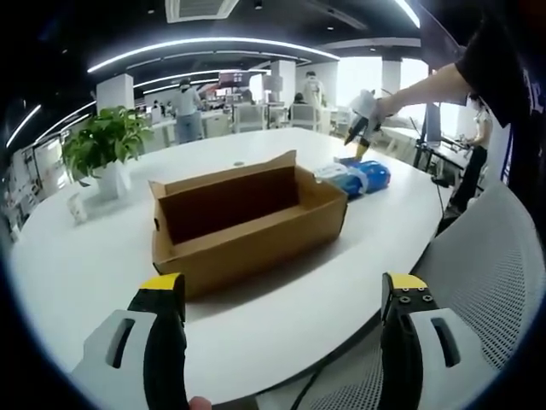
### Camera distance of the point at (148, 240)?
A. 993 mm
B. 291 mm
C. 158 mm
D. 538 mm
B.

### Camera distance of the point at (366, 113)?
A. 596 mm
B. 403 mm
B.

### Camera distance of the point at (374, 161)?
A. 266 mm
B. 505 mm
B.

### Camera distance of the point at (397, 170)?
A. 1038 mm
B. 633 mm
B.

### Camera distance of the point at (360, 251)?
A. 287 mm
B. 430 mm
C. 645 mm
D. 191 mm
A.

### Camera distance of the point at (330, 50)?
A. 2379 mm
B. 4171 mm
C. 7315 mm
B.

